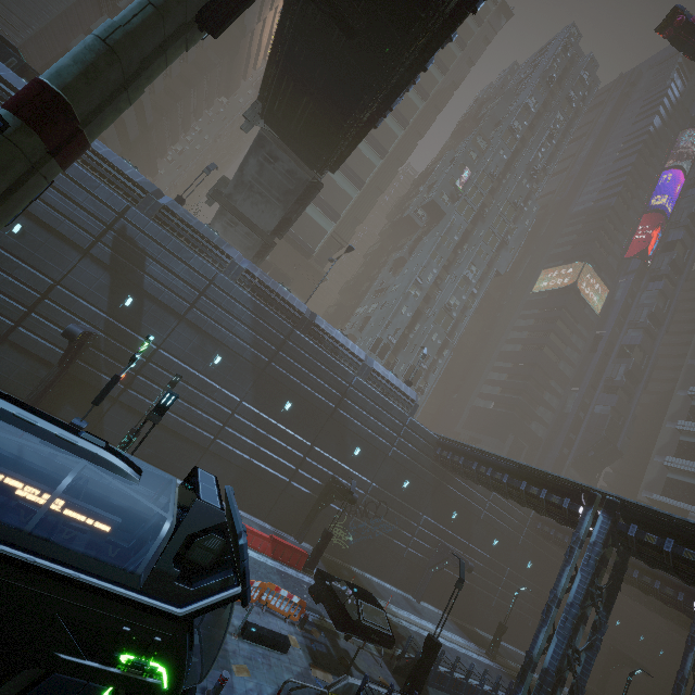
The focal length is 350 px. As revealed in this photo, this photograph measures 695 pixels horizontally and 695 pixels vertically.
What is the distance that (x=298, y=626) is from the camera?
14188 mm

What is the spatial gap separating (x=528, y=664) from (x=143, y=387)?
2436cm

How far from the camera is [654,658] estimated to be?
44.3 metres

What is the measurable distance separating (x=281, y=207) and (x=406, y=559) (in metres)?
29.4

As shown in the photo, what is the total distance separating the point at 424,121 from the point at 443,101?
18.2 ft

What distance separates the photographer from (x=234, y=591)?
6.01 meters

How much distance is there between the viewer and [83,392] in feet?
64.1

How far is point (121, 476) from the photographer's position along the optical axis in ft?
20.4

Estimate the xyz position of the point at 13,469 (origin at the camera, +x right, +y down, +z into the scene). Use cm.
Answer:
(-643, 235, 669)

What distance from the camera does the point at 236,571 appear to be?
254 inches

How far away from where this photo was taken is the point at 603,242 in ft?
211

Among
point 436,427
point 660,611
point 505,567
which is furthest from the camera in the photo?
point 436,427

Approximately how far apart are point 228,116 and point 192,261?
70.7 metres

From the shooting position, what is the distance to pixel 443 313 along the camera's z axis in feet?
157

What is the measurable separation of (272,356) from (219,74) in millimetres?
54523

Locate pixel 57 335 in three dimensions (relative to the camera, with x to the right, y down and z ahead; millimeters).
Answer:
(-15791, -679, 18891)

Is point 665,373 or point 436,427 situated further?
point 665,373

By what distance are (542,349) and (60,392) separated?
62.7 metres

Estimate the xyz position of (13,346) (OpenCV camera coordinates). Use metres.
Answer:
(-17.58, -0.03, 18.30)

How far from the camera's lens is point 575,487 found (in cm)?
1911

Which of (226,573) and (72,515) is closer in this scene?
(72,515)

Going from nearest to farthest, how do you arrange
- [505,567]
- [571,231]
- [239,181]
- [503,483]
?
[503,483] → [239,181] → [505,567] → [571,231]

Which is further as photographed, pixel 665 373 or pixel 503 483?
pixel 665 373
